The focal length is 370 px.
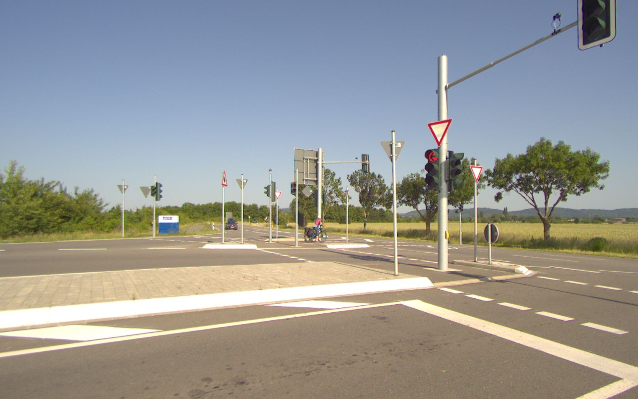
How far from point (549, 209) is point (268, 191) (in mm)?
26484

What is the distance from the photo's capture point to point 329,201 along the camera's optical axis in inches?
2966

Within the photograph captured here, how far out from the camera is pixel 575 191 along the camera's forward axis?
3452 centimetres

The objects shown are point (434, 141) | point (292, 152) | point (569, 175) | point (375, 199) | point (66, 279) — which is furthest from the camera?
point (375, 199)

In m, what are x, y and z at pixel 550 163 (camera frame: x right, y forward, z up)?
(19.15, 31.06, 2.87)

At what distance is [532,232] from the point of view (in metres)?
40.9

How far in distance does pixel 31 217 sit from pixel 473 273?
30.8 metres

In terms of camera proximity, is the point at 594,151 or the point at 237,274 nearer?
the point at 237,274

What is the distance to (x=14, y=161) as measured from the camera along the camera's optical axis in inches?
1079

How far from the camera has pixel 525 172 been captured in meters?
38.6

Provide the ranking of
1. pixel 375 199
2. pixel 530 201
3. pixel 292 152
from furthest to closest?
pixel 375 199
pixel 530 201
pixel 292 152

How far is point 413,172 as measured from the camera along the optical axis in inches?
1916

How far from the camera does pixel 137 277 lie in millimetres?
7133

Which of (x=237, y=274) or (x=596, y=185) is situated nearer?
(x=237, y=274)

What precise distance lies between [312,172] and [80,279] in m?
19.6

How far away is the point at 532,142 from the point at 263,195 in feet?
80.9

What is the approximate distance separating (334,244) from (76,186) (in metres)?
28.0

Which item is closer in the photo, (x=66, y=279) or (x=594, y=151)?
(x=66, y=279)

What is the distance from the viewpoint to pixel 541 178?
3327 cm

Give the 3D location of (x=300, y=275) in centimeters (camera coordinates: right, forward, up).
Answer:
(-39, 782, -153)

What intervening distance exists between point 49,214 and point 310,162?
2379cm

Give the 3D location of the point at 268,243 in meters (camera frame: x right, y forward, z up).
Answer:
(-2.60, 18.86, -2.15)

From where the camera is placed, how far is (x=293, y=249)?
16194 millimetres
